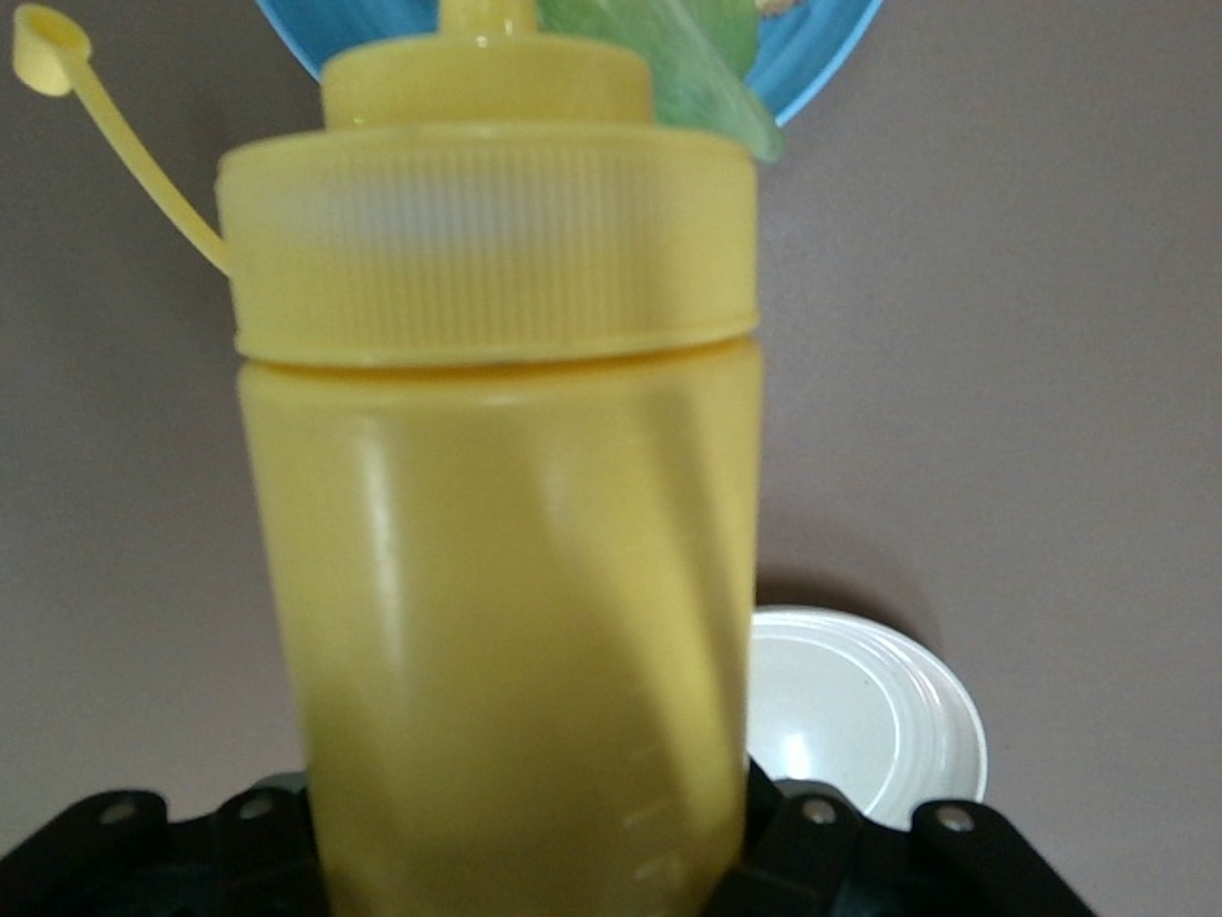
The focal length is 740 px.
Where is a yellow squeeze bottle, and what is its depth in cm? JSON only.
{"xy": [493, 272], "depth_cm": 6.3}
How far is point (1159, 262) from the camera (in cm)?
27.1
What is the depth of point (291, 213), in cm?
6.5
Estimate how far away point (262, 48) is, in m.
0.230
